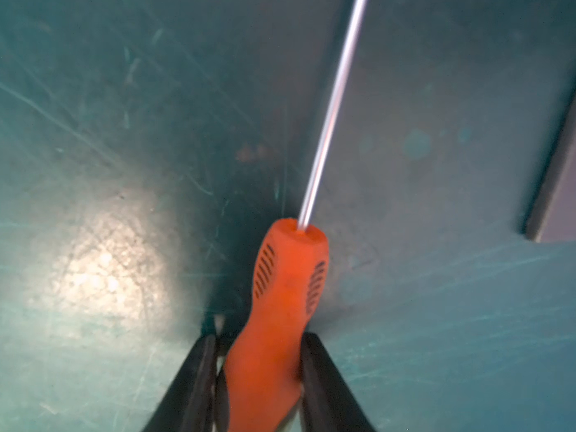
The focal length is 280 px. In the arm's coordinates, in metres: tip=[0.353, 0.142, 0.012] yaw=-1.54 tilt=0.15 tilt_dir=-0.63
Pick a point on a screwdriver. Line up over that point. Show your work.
Screwdriver: at (259, 381)
Where the gripper would land: (261, 356)
Gap right in the picture ≈ -0.004 m
Gap up in the picture ≈ 0.014 m (as if seen from straight overhead; perspective puts the point's pixel below the landing spot)
Picture right, in the arm's axes = (cos(yaw), sin(yaw)) = (cos(-1.54), sin(-1.54)) = (0.031, -1.000)
Picture up, in the arm's axes = (-sin(yaw), cos(yaw)) = (1.000, 0.031)
Move = gap right × picture right + gap up × picture up = -0.004 × (0.031, -1.000) + 0.014 × (1.000, 0.031) = (0.014, 0.004) m
Goal = tip + move = (0.353, 0.142) + (0.014, 0.004) = (0.367, 0.146) m
Distance to move = √(0.014² + 0.004²) = 0.015 m
Lined up before moving (within 0.02 m)? 0.015 < 0.02, so yes
